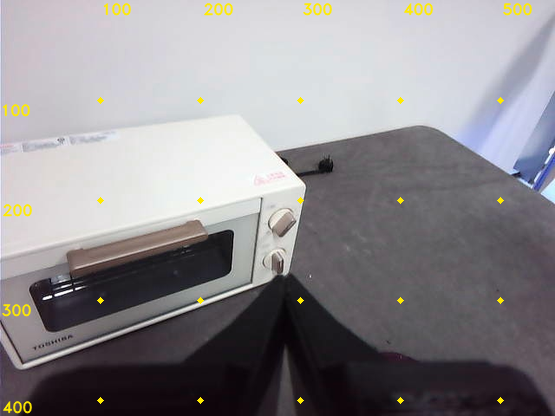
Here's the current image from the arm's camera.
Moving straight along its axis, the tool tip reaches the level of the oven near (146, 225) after 27cm.
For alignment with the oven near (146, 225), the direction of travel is left.
